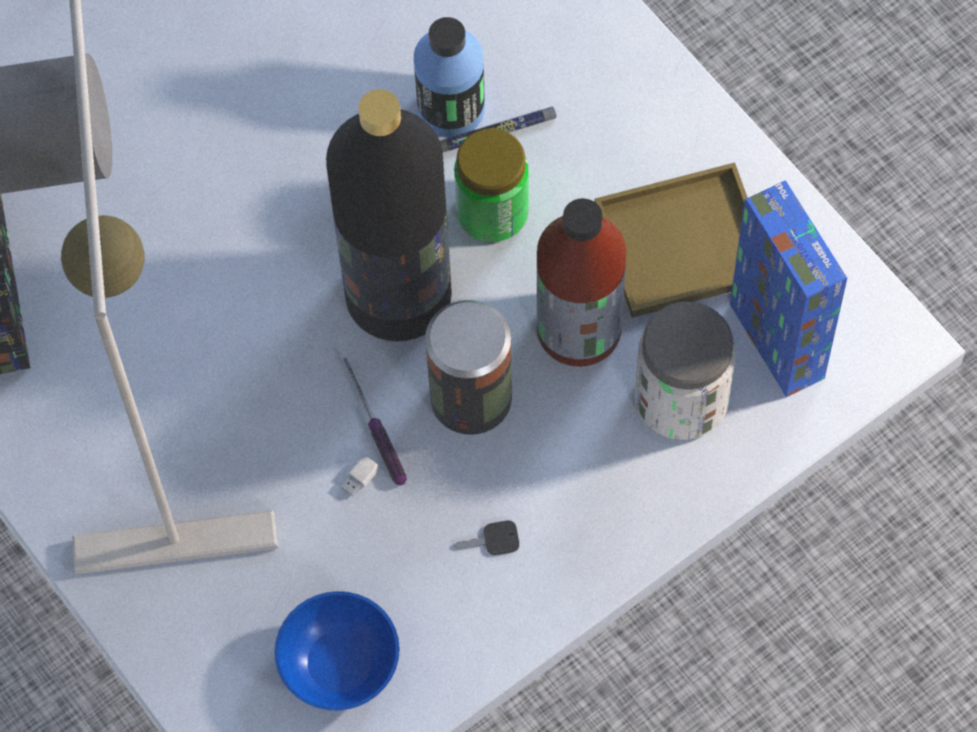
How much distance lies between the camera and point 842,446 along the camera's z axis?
2.30 metres

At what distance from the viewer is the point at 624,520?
226.3cm

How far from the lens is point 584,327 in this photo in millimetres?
2249

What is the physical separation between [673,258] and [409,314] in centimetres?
23.1

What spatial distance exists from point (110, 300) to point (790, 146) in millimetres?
1272

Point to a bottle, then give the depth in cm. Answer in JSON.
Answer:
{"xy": [449, 78], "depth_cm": 232.4}

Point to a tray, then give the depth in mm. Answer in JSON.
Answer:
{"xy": [678, 237], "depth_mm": 2362}

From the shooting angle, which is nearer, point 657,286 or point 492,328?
point 492,328

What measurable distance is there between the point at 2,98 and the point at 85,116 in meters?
0.07

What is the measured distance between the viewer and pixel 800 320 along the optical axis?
2172 millimetres

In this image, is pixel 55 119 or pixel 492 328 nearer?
pixel 55 119

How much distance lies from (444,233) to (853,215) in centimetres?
124.0

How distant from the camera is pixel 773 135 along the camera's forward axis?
3416mm

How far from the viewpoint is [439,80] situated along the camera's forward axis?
7.631 feet

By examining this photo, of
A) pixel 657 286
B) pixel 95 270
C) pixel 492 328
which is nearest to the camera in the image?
pixel 95 270

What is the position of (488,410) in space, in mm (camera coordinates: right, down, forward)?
(0, 35, 2253)

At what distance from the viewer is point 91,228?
74.45 inches

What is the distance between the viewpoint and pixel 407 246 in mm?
2178

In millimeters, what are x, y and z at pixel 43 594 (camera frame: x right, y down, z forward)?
(-497, 256, 3192)
